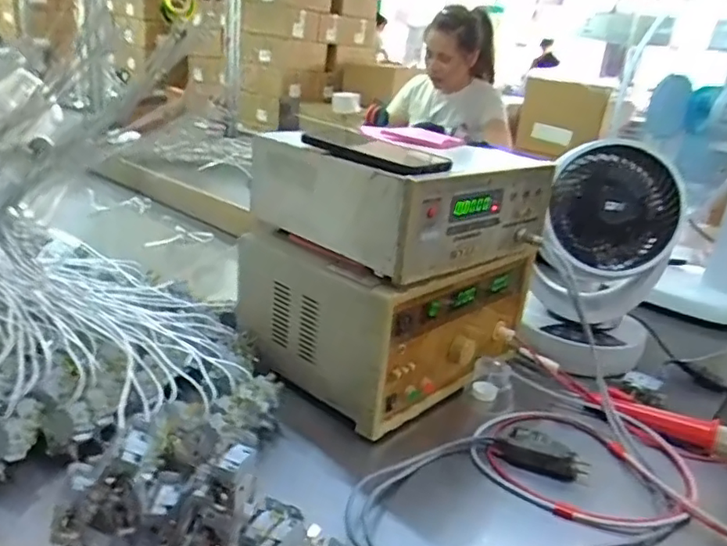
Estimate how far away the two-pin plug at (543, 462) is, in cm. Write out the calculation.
Endpoints: (497, 452), (584, 472)
Physical size ≈ 9.7 cm
Size in the image = sqrt((584 - 497)^2 + (472 - 452)^2) = 89 px
Focal length ≈ 590 px
Depth = focal length * physical size / size in the image = 590 * 9.7 / 89 = 64.3 cm
